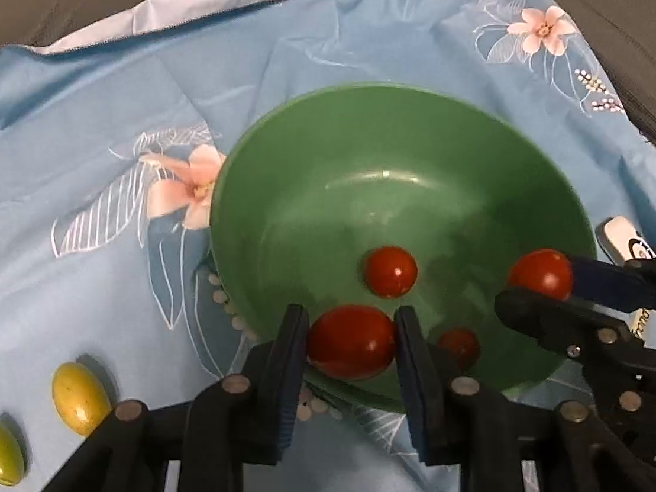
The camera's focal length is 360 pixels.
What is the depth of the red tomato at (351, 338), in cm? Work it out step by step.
True span ≈ 2.4 cm
Endpoints: (351, 304), (351, 379)
Span in the image = 379 − 304 = 75 px
Depth = focal length × true span / span in the image = 360 × 2.4 / 75 = 11.5 cm
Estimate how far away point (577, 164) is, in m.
0.360
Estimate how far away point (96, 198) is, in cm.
20.5
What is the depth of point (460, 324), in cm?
21.7
